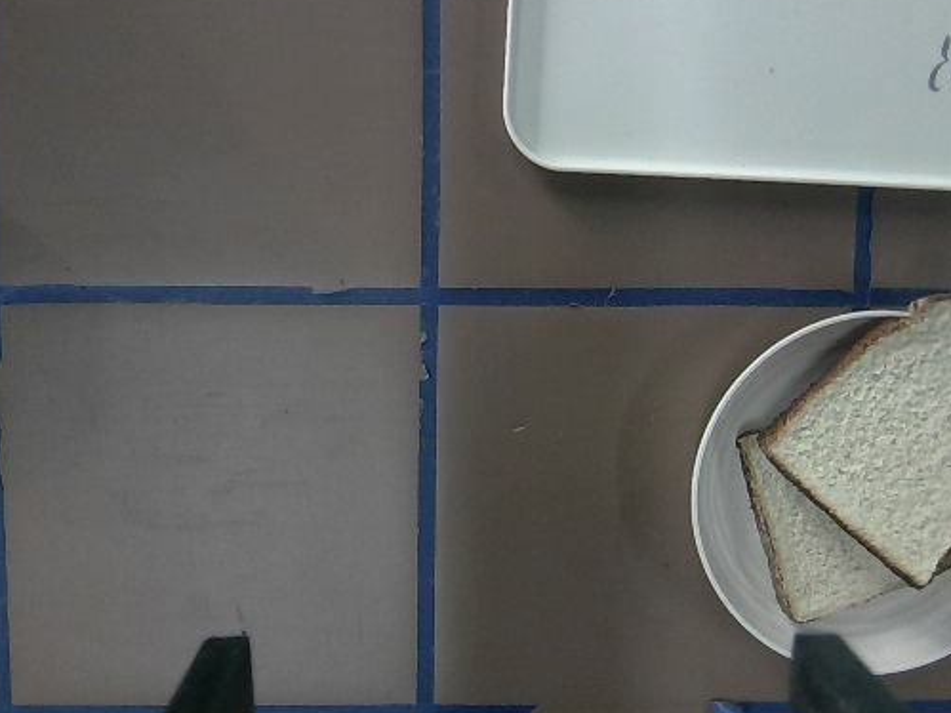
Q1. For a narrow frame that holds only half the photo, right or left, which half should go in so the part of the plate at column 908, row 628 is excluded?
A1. left

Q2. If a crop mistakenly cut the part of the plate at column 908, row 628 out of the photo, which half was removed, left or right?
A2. right

